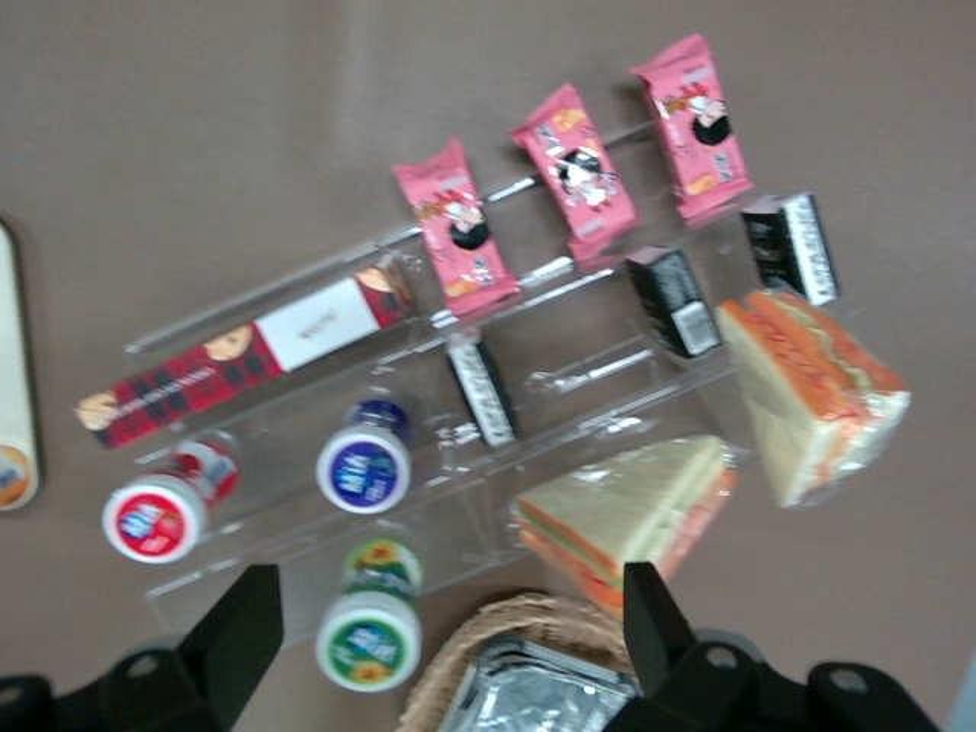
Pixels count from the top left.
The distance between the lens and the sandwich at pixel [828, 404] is 29.7 cm.
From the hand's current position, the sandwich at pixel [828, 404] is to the right.
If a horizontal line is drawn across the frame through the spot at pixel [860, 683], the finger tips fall above it.
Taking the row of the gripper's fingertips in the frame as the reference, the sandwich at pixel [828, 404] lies above it.
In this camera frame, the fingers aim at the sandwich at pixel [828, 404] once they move up.
